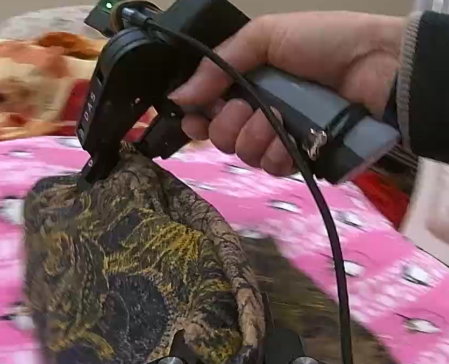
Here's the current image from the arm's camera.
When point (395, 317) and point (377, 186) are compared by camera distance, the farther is point (377, 186).
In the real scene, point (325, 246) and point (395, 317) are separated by 15 cm, point to point.
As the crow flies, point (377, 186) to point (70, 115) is 80 cm.
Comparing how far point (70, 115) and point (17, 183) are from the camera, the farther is point (70, 115).
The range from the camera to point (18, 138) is 48 cm.
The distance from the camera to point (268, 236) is 45 cm.
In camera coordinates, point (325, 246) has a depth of 46 cm.
